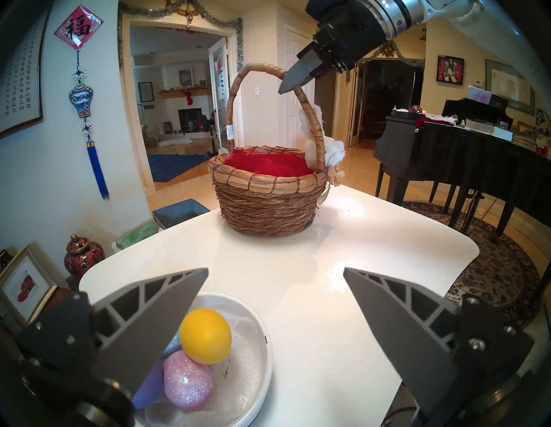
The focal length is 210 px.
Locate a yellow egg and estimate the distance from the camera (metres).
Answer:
[206, 335], 0.149 metres

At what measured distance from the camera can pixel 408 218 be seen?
44.4 cm

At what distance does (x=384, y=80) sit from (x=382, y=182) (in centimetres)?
272.7

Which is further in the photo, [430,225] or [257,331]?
[430,225]

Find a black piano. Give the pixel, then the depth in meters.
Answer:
(447, 148), 0.940 meters

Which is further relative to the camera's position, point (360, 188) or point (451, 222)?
point (360, 188)

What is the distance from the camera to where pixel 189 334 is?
150 mm

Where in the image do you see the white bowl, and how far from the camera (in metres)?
(265, 357), 0.164 metres

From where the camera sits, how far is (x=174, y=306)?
0.082 meters

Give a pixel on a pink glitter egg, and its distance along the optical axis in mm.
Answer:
(187, 379), 138 mm

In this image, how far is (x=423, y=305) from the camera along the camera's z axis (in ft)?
0.213

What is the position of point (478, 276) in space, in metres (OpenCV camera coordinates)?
(1.453, 0.447, 1.237)

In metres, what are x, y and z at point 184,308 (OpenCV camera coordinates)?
(-0.041, 0.042, 0.089)

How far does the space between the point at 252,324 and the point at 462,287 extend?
5.429ft

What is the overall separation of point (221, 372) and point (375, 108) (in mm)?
5380

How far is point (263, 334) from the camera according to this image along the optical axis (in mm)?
175

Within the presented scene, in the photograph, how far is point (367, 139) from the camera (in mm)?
5059

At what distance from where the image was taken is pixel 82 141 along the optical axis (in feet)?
3.093

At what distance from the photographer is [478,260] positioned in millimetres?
1365

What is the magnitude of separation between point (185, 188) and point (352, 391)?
3016 mm
